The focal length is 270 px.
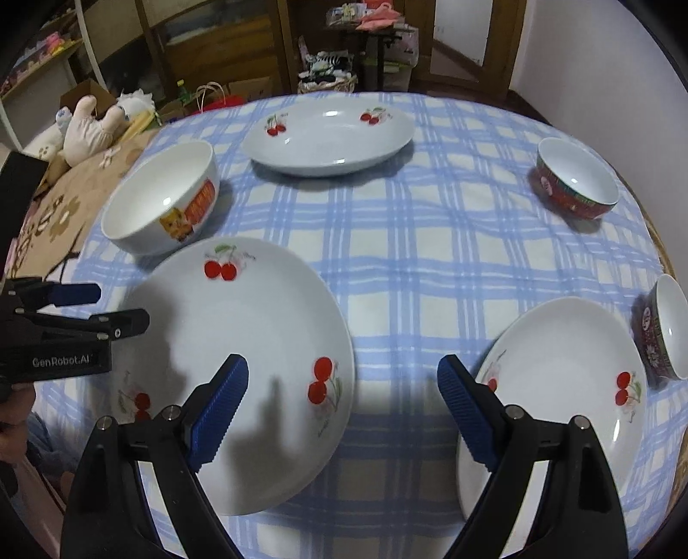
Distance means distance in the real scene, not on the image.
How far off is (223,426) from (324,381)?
2.89 inches

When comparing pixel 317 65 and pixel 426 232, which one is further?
pixel 317 65

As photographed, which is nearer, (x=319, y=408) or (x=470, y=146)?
(x=319, y=408)

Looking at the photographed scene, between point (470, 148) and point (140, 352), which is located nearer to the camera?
point (140, 352)

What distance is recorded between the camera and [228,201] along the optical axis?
0.783 ft

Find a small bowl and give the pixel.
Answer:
(575, 181)

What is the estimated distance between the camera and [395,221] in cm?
20.5

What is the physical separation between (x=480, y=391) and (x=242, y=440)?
0.462ft

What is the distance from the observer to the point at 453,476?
0.390 feet

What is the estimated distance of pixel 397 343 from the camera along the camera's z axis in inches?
6.39

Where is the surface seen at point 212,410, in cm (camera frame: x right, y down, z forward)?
(-4.4, 4.2, 7.4)

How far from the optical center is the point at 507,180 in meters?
0.225

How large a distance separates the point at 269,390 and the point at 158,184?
253mm

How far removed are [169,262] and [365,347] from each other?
16.1 cm

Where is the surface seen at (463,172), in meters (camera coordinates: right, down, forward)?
(0.118, -0.111, 0.226)

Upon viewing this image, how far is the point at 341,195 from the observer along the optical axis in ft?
0.729

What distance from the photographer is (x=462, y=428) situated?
80 millimetres

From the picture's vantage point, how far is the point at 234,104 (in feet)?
2.479
